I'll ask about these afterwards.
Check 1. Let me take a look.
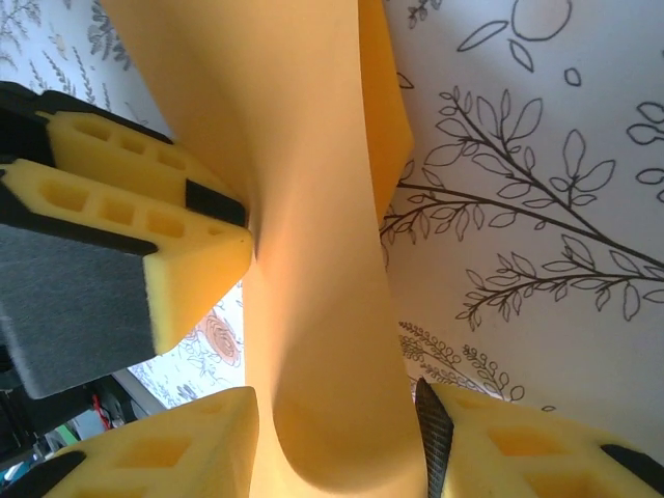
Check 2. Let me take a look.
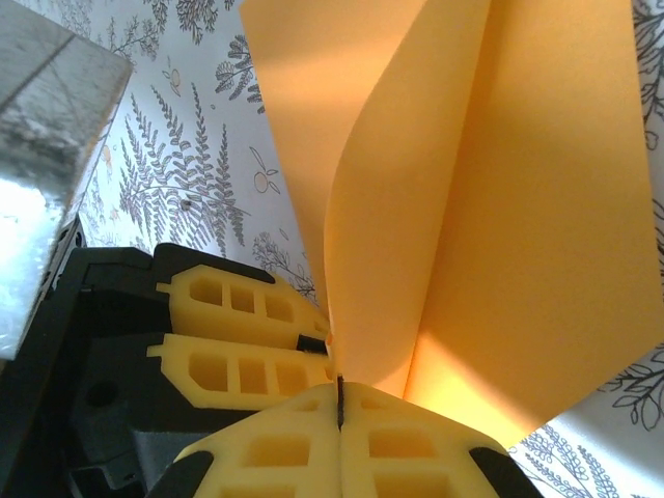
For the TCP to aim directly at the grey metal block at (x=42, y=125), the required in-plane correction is 1.4 inches to the left and 2.6 inches up.
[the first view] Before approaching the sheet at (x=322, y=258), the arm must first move 0.2 inches to the left and 1.0 inches up.
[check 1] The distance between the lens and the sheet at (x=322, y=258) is 4.1 inches.
